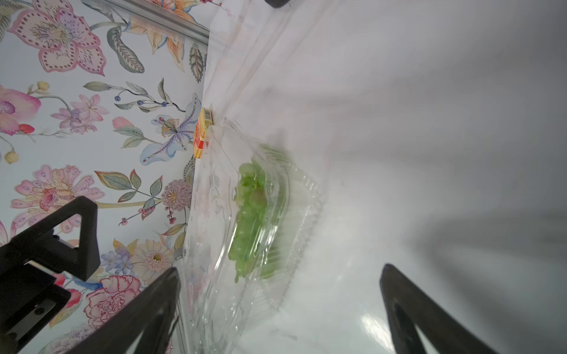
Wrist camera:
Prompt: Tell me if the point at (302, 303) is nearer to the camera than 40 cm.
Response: yes

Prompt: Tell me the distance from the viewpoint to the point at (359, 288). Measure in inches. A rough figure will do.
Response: about 5 in

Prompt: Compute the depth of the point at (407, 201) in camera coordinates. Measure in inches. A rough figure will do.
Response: about 4 in

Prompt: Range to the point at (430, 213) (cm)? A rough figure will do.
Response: about 10 cm

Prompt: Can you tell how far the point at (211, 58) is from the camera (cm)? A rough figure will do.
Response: about 50 cm

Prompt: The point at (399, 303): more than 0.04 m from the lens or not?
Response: yes

